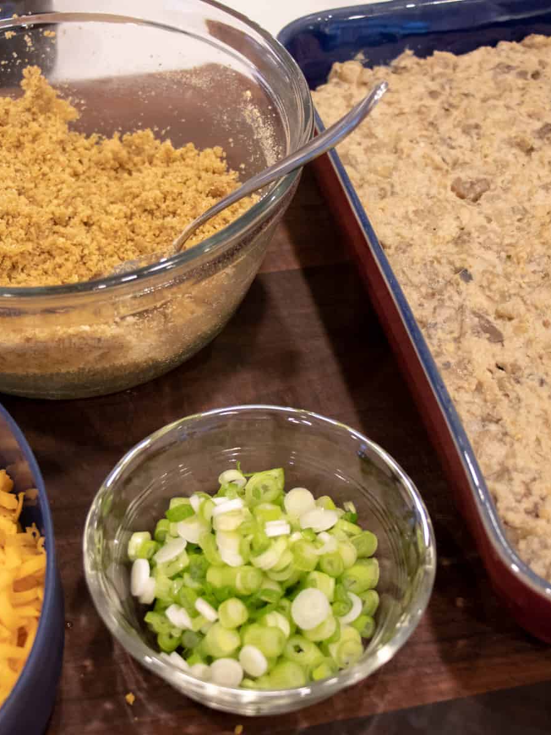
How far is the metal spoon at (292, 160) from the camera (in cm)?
36.7
